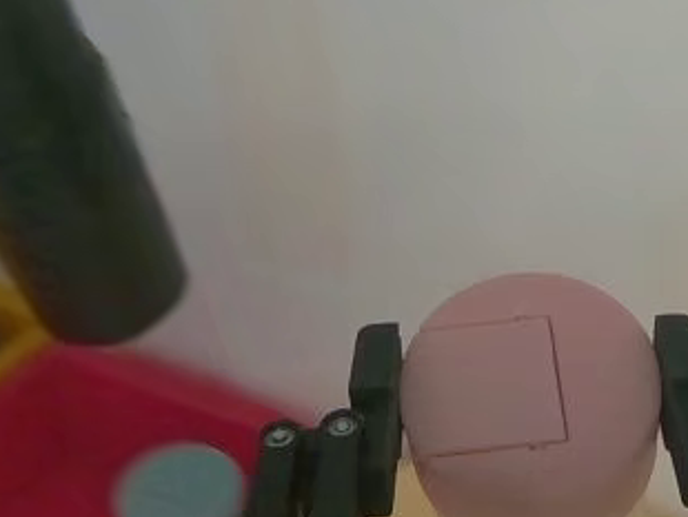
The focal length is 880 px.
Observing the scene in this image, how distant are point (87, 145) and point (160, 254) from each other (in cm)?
4.6

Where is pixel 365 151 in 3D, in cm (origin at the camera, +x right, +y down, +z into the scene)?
(0.9, -4.4, 36.2)

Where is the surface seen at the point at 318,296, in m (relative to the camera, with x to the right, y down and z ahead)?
(-0.011, 0.017, 0.418)

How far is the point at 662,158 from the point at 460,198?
0.085 meters

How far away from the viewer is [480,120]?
1.067 ft

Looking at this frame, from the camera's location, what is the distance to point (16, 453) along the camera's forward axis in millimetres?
473

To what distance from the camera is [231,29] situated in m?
0.368

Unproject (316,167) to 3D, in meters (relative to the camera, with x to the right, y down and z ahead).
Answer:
(-0.011, -0.039, 0.380)

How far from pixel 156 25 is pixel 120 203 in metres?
0.157

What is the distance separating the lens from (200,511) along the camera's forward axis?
14.64 inches

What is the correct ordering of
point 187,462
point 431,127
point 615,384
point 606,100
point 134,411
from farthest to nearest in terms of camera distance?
1. point 134,411
2. point 187,462
3. point 431,127
4. point 606,100
5. point 615,384

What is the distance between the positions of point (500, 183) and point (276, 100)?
0.340 ft

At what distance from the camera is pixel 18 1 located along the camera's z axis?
0.699ft

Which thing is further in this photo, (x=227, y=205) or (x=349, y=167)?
(x=227, y=205)

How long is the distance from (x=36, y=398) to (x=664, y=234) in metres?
0.326

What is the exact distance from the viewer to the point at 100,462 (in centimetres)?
49.7

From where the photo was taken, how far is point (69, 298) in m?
0.267

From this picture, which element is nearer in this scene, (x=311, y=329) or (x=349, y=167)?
(x=349, y=167)

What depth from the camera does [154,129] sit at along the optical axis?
420 millimetres

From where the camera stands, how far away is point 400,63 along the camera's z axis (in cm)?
33.2

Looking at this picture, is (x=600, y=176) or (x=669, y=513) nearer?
(x=600, y=176)

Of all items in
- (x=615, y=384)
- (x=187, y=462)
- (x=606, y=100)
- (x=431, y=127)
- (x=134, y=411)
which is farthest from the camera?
(x=134, y=411)

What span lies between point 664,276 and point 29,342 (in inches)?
12.91
